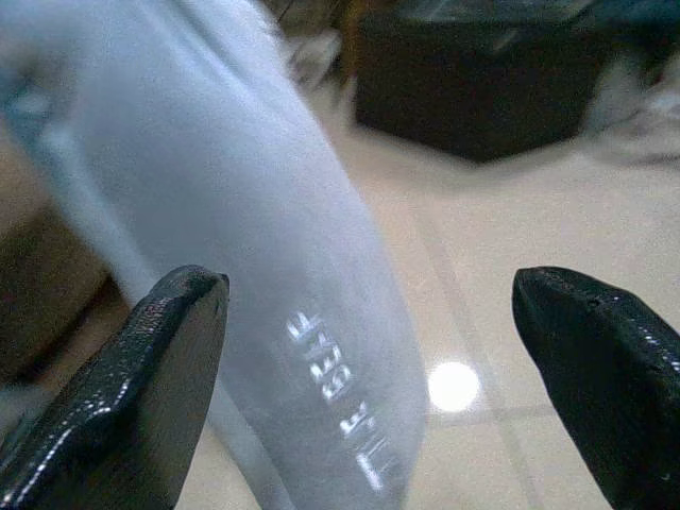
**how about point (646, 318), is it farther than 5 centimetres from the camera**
Yep

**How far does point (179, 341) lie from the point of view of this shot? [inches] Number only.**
2.8

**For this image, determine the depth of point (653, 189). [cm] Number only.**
89.9

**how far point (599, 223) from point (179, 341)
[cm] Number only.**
93.6

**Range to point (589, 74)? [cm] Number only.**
94.3

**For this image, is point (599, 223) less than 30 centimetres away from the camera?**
Nope

